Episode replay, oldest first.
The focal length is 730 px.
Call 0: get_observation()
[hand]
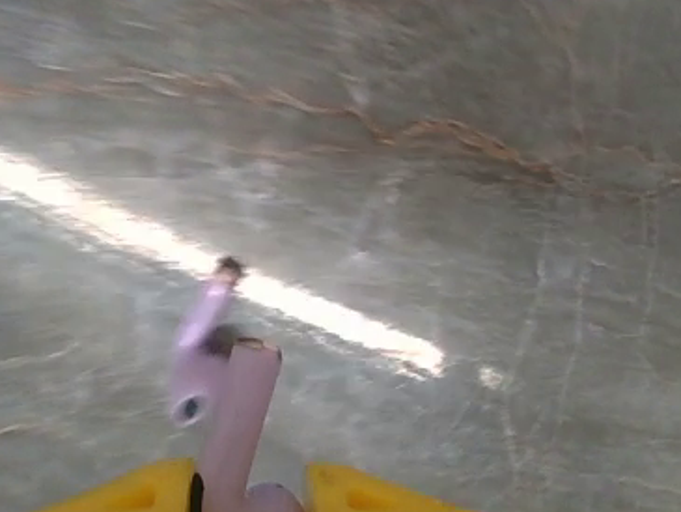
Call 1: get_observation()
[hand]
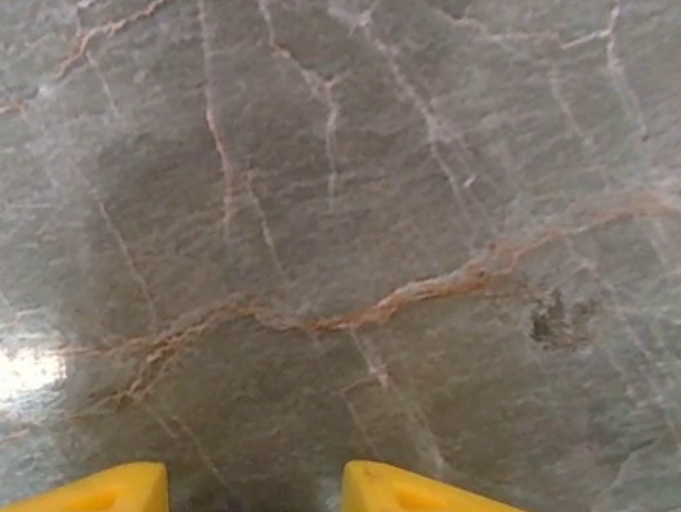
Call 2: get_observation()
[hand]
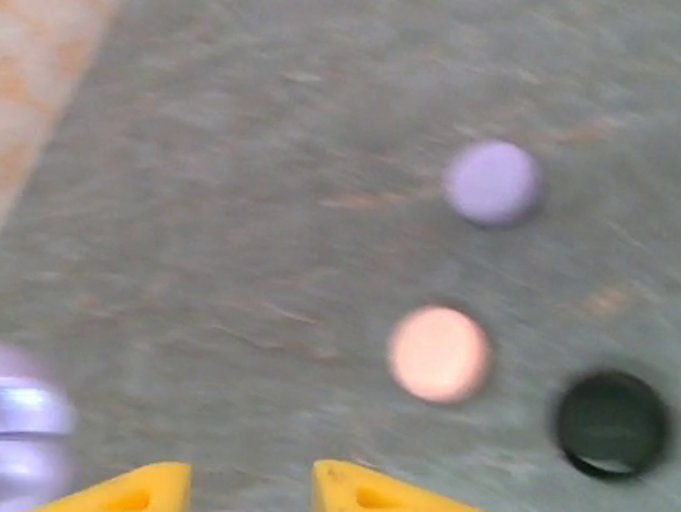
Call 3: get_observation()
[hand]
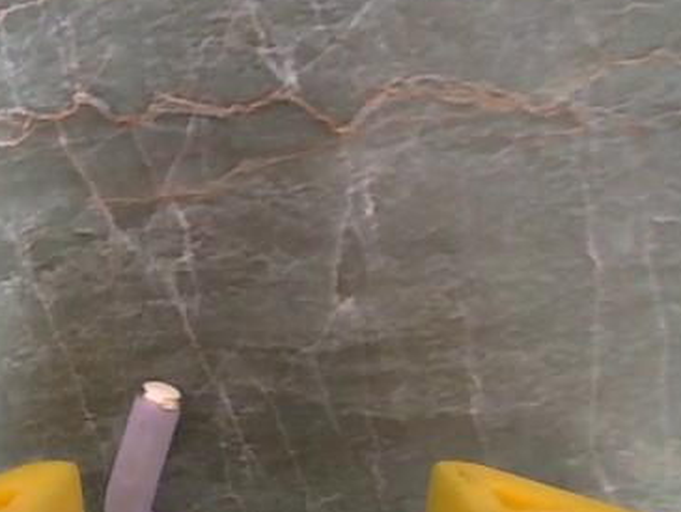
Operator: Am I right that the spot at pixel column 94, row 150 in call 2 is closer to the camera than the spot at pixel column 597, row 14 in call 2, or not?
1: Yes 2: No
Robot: 2
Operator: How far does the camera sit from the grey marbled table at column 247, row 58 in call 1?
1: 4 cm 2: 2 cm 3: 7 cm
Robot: 3
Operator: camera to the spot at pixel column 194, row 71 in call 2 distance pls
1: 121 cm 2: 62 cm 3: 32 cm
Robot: 2
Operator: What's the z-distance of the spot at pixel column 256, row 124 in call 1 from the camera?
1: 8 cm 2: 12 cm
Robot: 1
